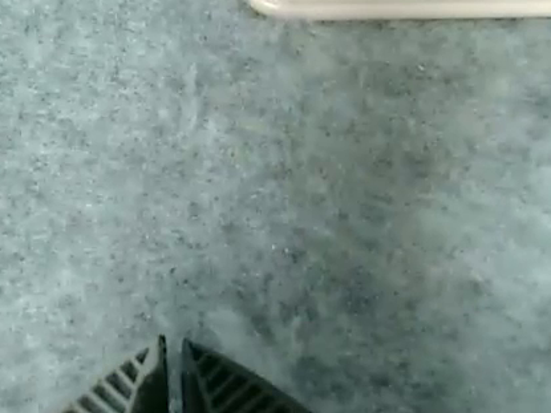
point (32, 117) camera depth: 13 centimeters
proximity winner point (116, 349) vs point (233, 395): point (233, 395)
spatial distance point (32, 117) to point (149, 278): 5 centimeters
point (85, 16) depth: 14 centimeters
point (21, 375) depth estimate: 12 centimeters
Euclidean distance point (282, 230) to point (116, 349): 4 centimeters
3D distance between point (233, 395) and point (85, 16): 9 centimeters
